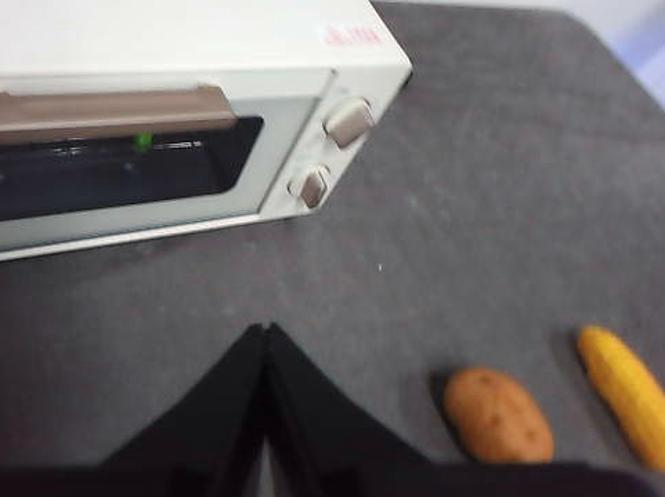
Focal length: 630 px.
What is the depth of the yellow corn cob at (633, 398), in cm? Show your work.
Actual size ≈ 4.5 cm
Edges: (614, 413), (657, 382)
Size in pixels = √((657 − 614)² + (413 − 382)²) = 53 px
Distance from the camera = focal length × actual size ÷ size in pixels = 630 × 4.5 ÷ 53 = 53.5 cm
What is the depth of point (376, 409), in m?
0.499
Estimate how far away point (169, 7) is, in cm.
38.2
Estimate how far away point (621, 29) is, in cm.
119.0
